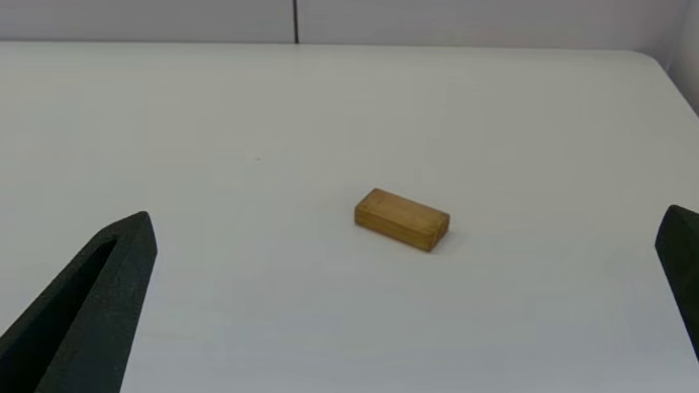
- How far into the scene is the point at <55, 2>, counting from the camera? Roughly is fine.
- Approx. 0.69 meters.
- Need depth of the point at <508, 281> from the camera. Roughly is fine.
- Approx. 0.40 meters.
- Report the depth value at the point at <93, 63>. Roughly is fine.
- Approx. 0.70 meters.
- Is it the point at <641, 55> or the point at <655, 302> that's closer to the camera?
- The point at <655, 302>.
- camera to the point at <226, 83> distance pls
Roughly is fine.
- Approx. 0.65 meters.
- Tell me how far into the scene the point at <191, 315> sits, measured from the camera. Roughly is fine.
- Approx. 0.38 meters.
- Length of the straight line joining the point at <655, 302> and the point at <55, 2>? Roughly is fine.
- Approx. 0.63 meters.
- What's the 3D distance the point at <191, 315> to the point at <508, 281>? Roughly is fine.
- Approx. 0.19 meters.
